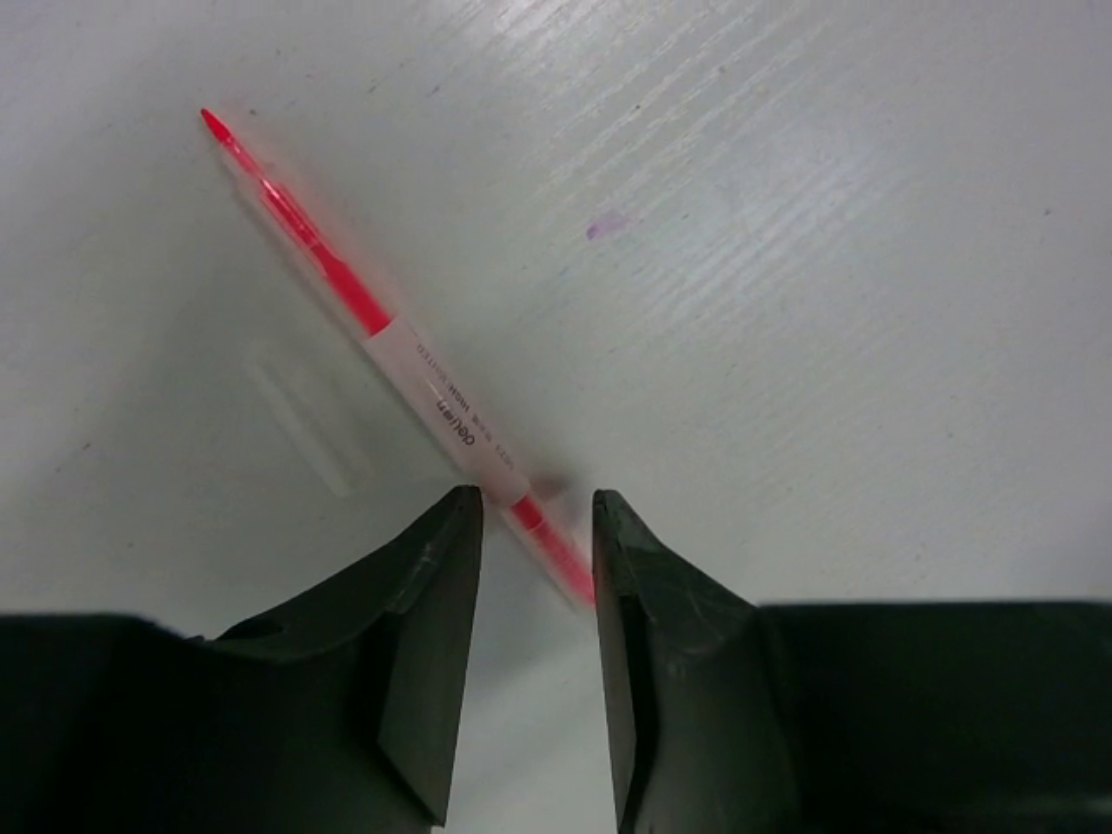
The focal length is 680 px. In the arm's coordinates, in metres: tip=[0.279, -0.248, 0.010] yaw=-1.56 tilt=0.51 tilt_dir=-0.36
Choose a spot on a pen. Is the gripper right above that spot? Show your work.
Pen: pixel (403, 355)
Where the gripper would land: (529, 486)
Offset right in the picture ~ -0.025 m
Offset up in the picture ~ 0.034 m
Picture right, in the arm's axes = (cos(yaw), sin(yaw)) = (cos(-1.56), sin(-1.56)) = (0.011, -1.000)
Picture up, in the arm's axes = (-sin(yaw), cos(yaw)) = (1.000, 0.011)
Move = offset right * picture right + offset up * picture up = -0.025 * (0.011, -1.000) + 0.034 * (1.000, 0.011) = (0.034, 0.025) m
Target = tip + move = (0.279, -0.248) + (0.034, 0.025) = (0.313, -0.223) m
Distance to move = sqrt(0.034**2 + 0.025**2) = 0.042 m
Lined up (within 0.02 m)? 0.042 >= 0.02, so no
